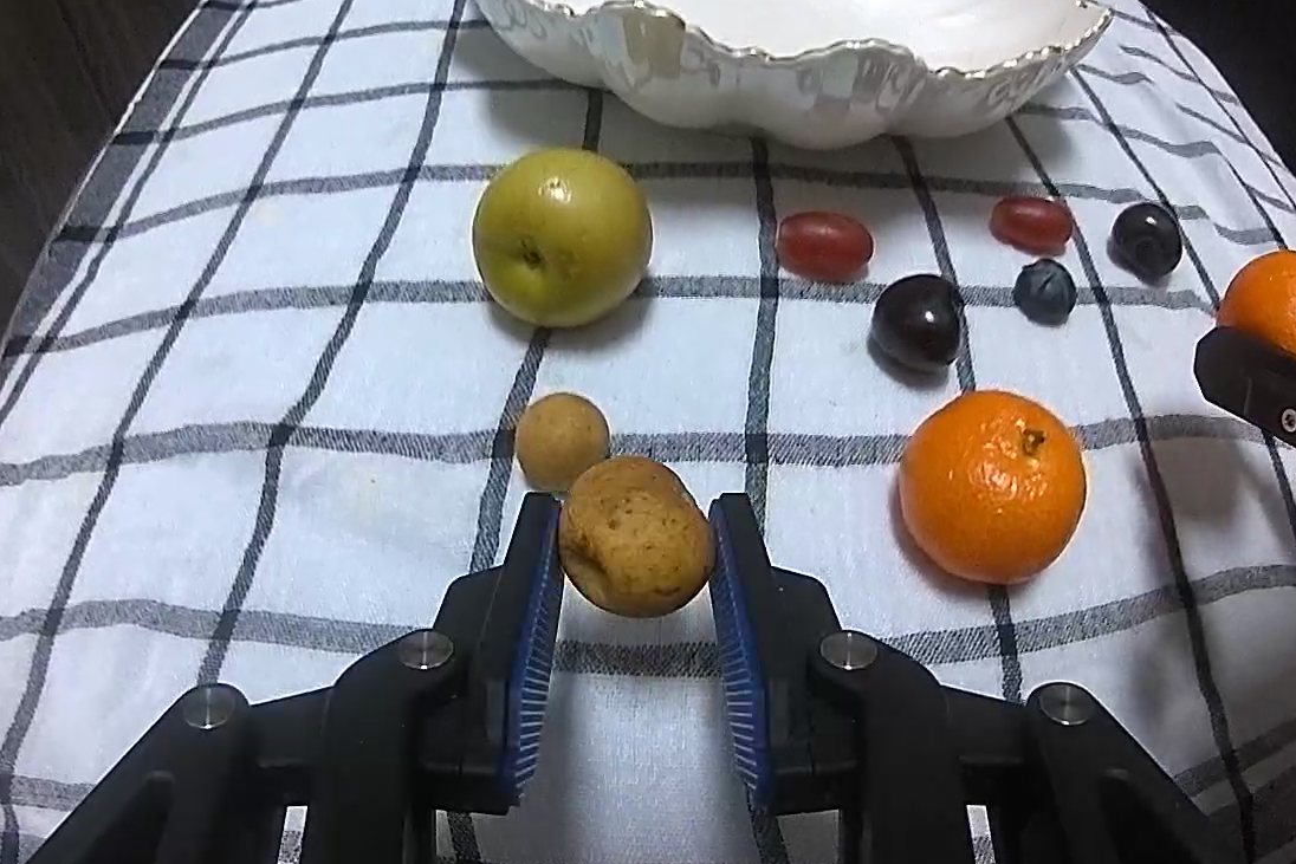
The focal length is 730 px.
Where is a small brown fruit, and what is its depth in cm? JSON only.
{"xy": [635, 534], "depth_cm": 10.2}
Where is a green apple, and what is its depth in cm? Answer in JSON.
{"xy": [562, 239], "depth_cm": 17.5}
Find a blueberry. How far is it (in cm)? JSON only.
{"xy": [1043, 290], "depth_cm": 20.1}
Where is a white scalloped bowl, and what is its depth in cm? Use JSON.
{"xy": [834, 83], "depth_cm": 18.5}
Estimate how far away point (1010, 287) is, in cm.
21.5
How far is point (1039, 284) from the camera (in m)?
0.202
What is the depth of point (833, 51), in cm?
17.3
